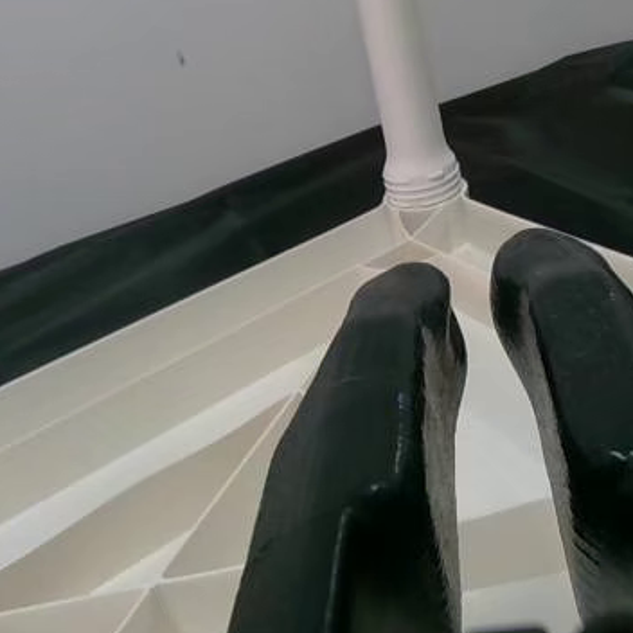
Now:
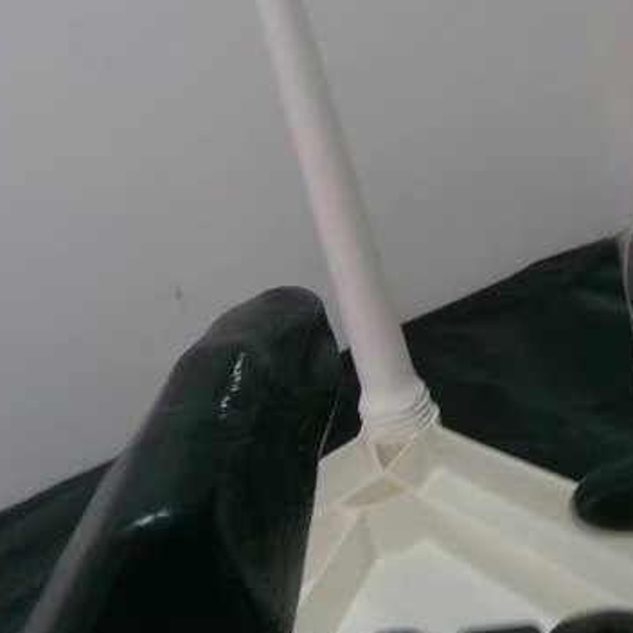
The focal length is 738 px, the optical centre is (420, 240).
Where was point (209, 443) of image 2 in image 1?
on the gripper
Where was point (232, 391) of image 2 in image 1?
on the gripper
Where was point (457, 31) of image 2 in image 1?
out of view
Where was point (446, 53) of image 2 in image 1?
out of view
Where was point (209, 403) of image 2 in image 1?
on the gripper
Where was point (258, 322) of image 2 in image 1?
on the gripper
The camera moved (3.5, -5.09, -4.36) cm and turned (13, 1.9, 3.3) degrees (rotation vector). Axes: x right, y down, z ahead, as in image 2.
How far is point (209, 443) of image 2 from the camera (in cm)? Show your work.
In image 1: it moves with the camera, so can't triangulate
Depth by eye ~ 6.3 cm
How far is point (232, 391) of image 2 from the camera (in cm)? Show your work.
In image 1: it moves with the camera, so can't triangulate
Depth by eye ~ 6.9 cm
